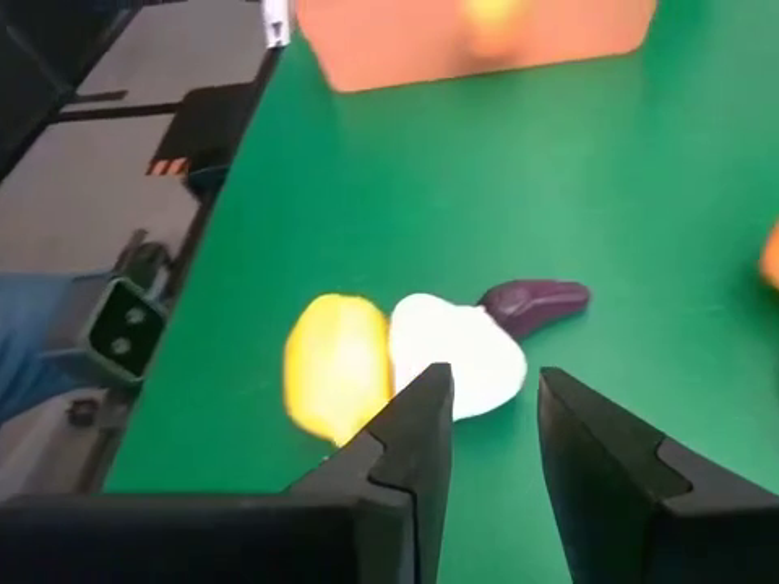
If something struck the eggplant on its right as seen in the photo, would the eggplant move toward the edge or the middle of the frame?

the middle

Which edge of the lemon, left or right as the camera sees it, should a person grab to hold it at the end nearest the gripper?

right

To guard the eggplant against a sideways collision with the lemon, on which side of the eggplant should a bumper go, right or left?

left

